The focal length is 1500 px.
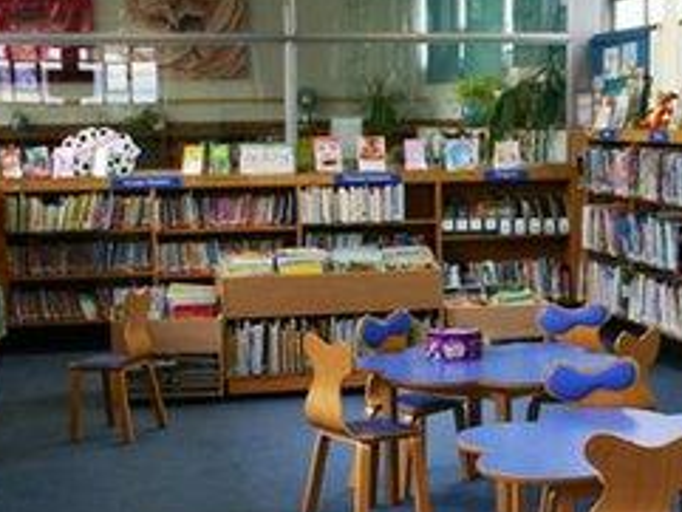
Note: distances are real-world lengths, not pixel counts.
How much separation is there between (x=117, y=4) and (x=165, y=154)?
5.42 ft

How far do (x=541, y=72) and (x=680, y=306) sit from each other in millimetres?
3167

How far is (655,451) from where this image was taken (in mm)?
4496

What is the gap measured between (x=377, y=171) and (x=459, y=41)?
69.3 inches

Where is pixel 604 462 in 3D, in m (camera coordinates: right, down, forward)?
(0.80, 0.63, 4.51)

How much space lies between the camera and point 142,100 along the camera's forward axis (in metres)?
13.0

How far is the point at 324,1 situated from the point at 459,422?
19.9ft

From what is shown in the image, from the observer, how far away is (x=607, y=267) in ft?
36.8

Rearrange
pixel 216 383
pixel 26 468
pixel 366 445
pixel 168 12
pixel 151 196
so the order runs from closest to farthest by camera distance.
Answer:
pixel 366 445 → pixel 26 468 → pixel 216 383 → pixel 151 196 → pixel 168 12

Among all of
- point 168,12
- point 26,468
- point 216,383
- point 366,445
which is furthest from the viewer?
point 168,12

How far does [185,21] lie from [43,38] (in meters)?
1.78

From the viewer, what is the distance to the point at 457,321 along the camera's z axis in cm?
958

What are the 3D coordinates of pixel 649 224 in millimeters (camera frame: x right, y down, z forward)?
(2152, -220, 10319)

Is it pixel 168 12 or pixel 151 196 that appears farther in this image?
pixel 168 12

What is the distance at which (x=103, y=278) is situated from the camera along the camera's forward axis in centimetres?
1161

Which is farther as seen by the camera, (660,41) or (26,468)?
(660,41)

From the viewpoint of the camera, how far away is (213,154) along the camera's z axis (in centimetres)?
1148

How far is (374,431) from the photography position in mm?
6591

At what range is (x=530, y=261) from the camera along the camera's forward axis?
11.9m

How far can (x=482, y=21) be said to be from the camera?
12741 millimetres

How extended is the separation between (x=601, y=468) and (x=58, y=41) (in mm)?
8502

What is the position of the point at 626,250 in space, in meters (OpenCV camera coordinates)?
(2.07, -0.04, 10.75)
